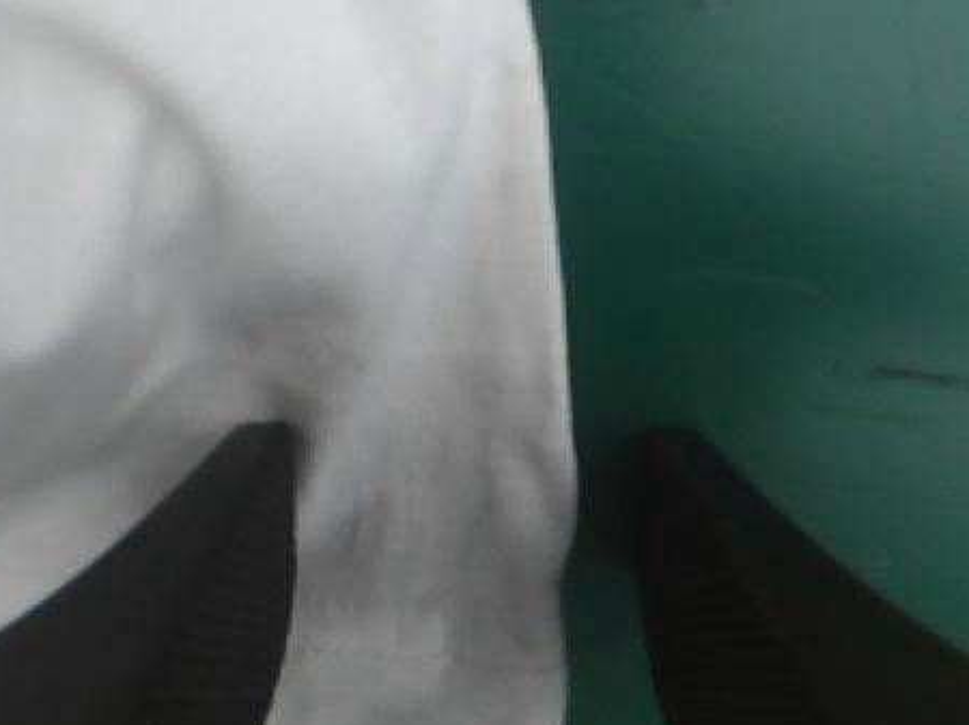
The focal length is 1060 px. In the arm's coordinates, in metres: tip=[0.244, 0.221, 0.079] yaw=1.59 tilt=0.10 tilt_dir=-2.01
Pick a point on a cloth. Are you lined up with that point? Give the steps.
Cloth: at (438, 620)
Spot straight below the gripper: (466, 502)
Gap right in the image: about -0.002 m
Gap up in the image: about -0.013 m
Image right, in the arm's axes = (cos(yaw), sin(yaw)) = (cos(1.59), sin(1.59)) = (-0.019, 1.000)
Image up, in the arm's axes = (-sin(yaw), cos(yaw)) = (-1.000, -0.019)
Move = gap right * image right + gap up * image up = -0.002 * (-0.019, 1.000) + (-0.013) * (-1.000, -0.019) = (0.013, -0.002) m
New position = tip + move = (0.244, 0.221) + (0.013, -0.002) = (0.257, 0.219) m
Length of the move = sqrt(0.013^2 + (-0.002)^2) = 0.013 m
Lined up (within 0.02 m)? 0.013 < 0.02, so yes
